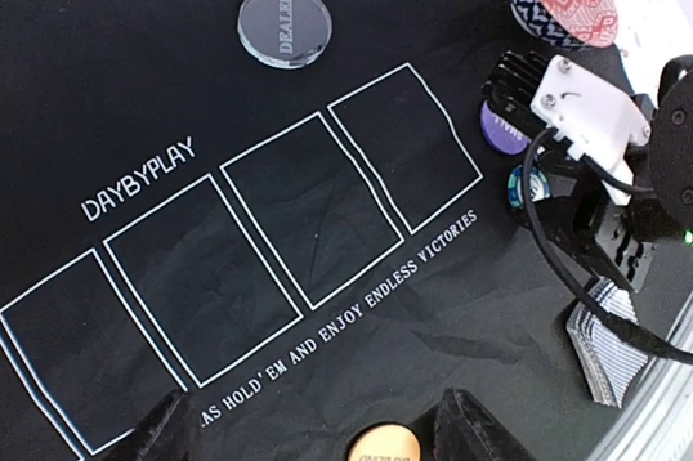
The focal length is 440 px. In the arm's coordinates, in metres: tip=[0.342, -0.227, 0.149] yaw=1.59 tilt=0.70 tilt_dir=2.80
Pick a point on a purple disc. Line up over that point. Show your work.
Purple disc: pixel (506, 139)
Spot straight below the gripper: (245, 337)
Gap right in the picture ≈ 0.183 m
Gap up in the picture ≈ 0.128 m
Picture right, in the arm's axes = (cos(yaw), sin(yaw)) = (cos(1.59), sin(1.59)) = (-0.019, 1.000)
Picture up, in the arm's axes = (-sin(yaw), cos(yaw)) = (-1.000, -0.019)
Move = gap right · picture right + gap up · picture up = 0.183 · (-0.019, 1.000) + 0.128 · (-1.000, -0.019) = (-0.131, 0.181) m
Target = tip + move = (0.342, -0.227) + (-0.131, 0.181) = (0.211, -0.046) m
Length of the move = √((-0.131)² + 0.181²) = 0.223 m
Lined up before the move (within 0.02 m)? 0.223 ≥ 0.02, so no
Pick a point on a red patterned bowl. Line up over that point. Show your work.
Red patterned bowl: pixel (560, 0)
Spot straight below the gripper: (245, 337)
Gap right in the picture ≈ 0.269 m
Gap up in the picture ≈ 0.271 m
Picture right, in the arm's axes = (cos(yaw), sin(yaw)) = (cos(1.59), sin(1.59)) = (-0.019, 1.000)
Picture up, in the arm's axes = (-sin(yaw), cos(yaw)) = (-1.000, -0.019)
Move = gap right · picture right + gap up · picture up = 0.269 · (-0.019, 1.000) + 0.271 · (-1.000, -0.019) = (-0.276, 0.264) m
Target = tip + move = (0.342, -0.227) + (-0.276, 0.264) = (0.066, 0.037) m
Length of the move = √((-0.276)² + 0.264²) = 0.382 m
Lined up before the move (within 0.02 m)? 0.382 ≥ 0.02, so no
